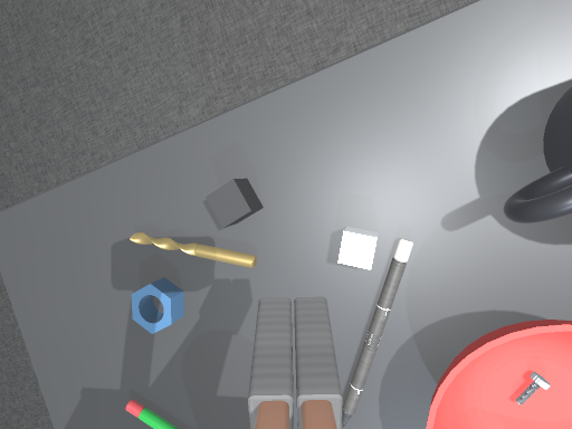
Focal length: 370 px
3D distance between the bolt at pixel (533, 388) and the cube at pixel (234, 202): 19.9 centimetres
the bowl at pixel (507, 379) to the pen at pixel (377, 327) straight line: 7.7 centimetres
farther of the pen at pixel (377, 327) and the nut at pixel (149, 308): The nut
depth at the block at pixel (358, 247): 21.1 centimetres
estimated 3D distance, pixel (13, 342) to the nut at pixel (149, 308): 142.3 centimetres
spatial distance pixel (483, 321) to the block at pixel (358, 247): 8.6 centimetres
